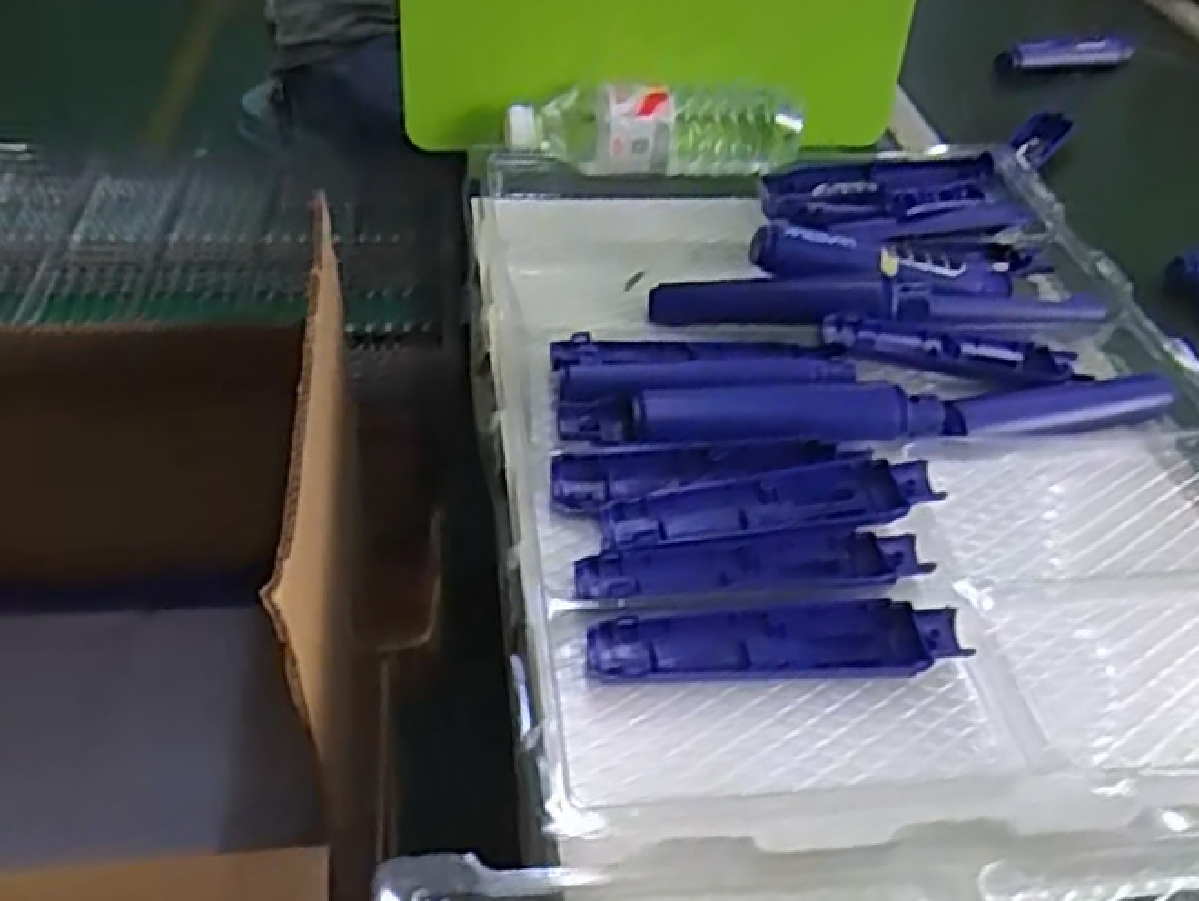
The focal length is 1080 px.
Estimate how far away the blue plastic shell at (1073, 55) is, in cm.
112.2
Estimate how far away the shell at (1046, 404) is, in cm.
63.6
